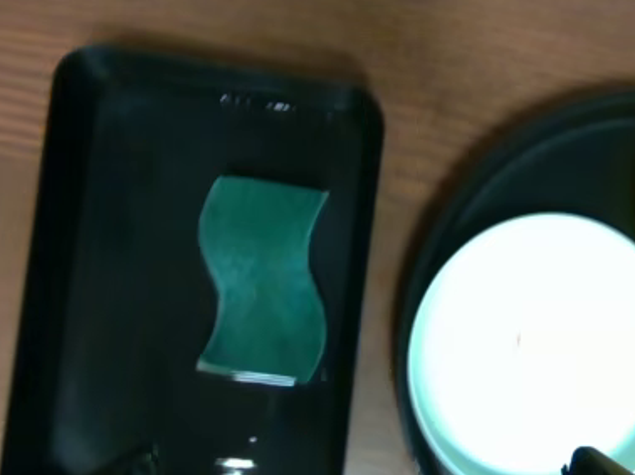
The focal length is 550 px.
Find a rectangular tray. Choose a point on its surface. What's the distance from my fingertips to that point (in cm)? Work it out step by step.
Where the fingertips would meet: pixel (359, 474), depth ~ 9.5 cm
Rectangular tray: pixel (111, 230), depth ~ 34.0 cm
Ahead = object depth - fingertip depth = 34.0 - 9.5 = 24.5 cm
Right of the fingertips ~ -15.7 cm
Down from the fingertips ~ -6.5 cm
Total distance = sqrt(ahead**2 + right**2 + down**2) = sqrt(24.5**2 + (-15.7)**2 + (-6.5)**2) = 29.8 cm
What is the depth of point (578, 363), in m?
0.366
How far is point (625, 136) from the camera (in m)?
0.376
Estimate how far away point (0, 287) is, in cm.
33.5
